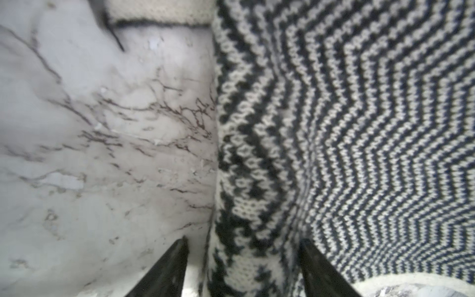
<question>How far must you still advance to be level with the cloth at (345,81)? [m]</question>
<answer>0.023</answer>
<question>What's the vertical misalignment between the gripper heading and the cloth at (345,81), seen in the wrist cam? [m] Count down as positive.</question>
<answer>-0.080</answer>
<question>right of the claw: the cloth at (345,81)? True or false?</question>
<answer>True</answer>
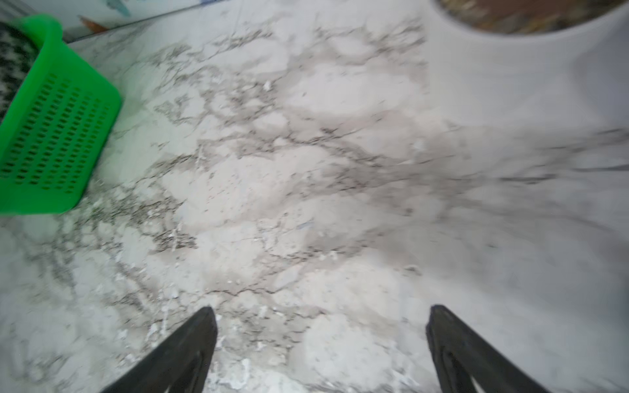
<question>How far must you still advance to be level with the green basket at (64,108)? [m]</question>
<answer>0.232</answer>
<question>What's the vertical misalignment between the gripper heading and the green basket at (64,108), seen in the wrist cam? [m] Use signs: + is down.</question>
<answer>-0.055</answer>
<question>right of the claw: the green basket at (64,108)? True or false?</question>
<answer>False</answer>
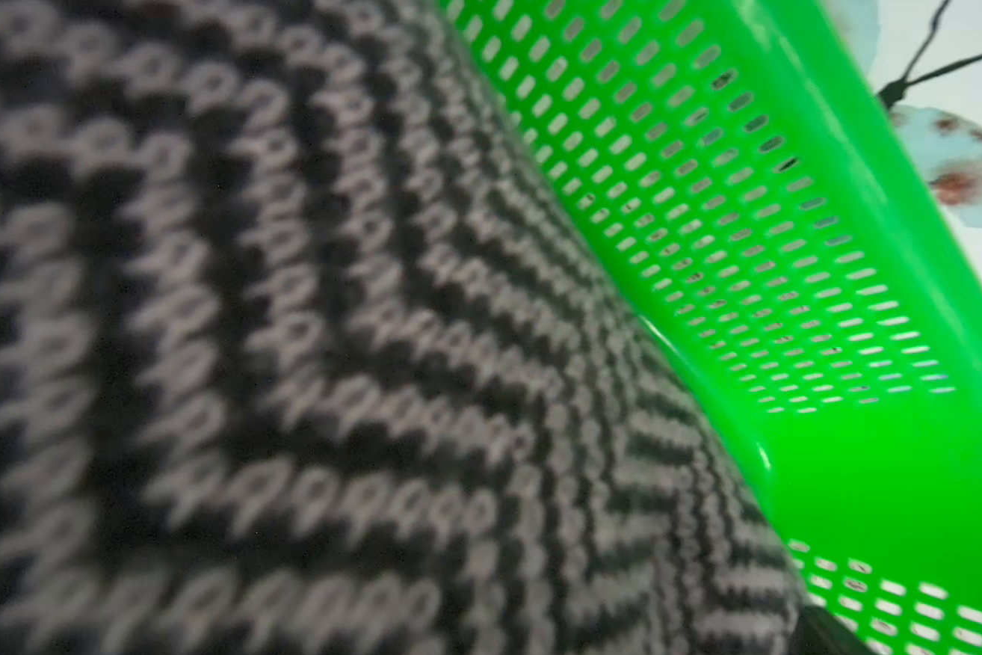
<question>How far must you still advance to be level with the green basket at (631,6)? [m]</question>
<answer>0.069</answer>
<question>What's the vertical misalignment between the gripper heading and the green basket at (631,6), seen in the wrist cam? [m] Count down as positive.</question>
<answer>-0.100</answer>
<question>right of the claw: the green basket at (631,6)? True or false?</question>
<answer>True</answer>
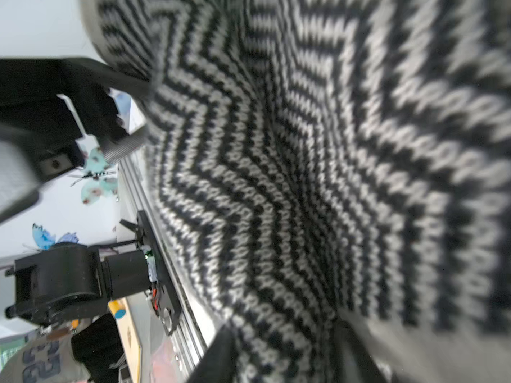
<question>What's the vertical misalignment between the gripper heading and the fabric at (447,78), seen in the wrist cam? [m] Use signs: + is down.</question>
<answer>-0.087</answer>
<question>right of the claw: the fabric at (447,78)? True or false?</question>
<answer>True</answer>
